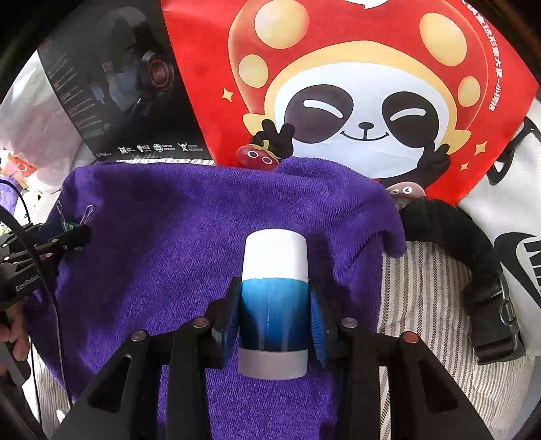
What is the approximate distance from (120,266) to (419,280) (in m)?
0.239

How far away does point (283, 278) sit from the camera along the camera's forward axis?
0.313 feet

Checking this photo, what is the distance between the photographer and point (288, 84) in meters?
0.090

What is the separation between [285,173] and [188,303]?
4.15 inches

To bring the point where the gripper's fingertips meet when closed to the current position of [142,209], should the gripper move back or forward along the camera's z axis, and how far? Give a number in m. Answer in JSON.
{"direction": "forward", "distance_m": 0.029}

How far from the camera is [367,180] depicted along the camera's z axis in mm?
109

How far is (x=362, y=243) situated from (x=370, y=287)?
25mm

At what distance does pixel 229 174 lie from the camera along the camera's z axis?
12.9cm

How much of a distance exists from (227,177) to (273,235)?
53 mm

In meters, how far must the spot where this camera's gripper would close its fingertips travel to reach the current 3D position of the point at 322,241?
0.042

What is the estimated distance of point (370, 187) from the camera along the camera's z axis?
10.7 cm

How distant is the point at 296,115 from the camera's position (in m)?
0.106

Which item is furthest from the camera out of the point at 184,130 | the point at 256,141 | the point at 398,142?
the point at 184,130

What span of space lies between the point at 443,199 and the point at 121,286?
27.2 cm

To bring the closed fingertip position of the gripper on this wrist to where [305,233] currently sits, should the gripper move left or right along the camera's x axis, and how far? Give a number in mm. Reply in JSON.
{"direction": "right", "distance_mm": 19}

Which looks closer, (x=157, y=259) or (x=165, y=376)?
(x=165, y=376)

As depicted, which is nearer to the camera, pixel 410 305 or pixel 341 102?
pixel 341 102

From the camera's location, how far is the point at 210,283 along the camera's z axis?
130 mm

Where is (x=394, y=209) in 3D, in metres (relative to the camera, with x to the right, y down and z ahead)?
(0.066, -0.012, 0.102)

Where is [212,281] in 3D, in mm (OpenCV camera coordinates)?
(-41, 34, 130)

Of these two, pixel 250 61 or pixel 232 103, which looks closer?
pixel 250 61

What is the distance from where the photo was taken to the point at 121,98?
0.121 meters

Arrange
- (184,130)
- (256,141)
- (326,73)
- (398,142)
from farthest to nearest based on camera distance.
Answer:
(184,130), (256,141), (398,142), (326,73)

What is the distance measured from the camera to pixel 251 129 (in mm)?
122

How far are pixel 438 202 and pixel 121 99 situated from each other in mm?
283

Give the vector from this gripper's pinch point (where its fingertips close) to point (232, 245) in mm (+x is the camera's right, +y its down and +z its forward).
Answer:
(-30, -26, 11)

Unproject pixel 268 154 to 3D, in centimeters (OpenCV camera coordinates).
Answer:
(-0.4, -5.2, 13.6)
